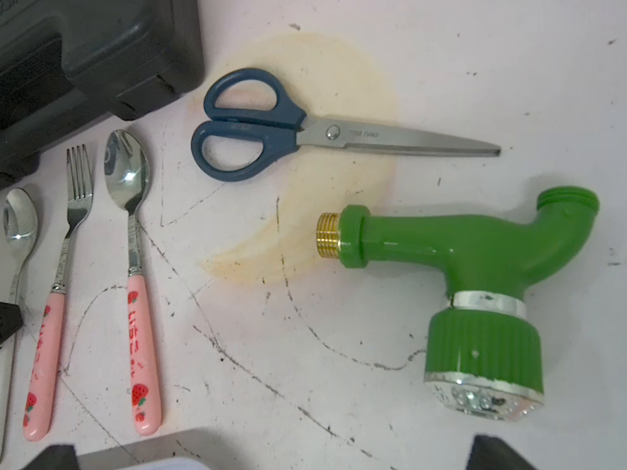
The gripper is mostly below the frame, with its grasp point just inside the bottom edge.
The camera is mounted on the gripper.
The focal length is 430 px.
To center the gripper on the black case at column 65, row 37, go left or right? Left.
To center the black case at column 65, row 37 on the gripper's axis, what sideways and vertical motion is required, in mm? 128 mm left, 66 mm up.
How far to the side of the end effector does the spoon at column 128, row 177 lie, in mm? 93 mm left.
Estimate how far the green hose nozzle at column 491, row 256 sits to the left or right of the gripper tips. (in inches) 3.3 in right.
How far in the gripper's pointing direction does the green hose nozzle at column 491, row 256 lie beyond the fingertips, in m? 0.077 m.
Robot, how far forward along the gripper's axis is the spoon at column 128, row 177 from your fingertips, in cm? 19.7 cm.
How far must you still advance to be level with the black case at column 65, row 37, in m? 0.220 m.
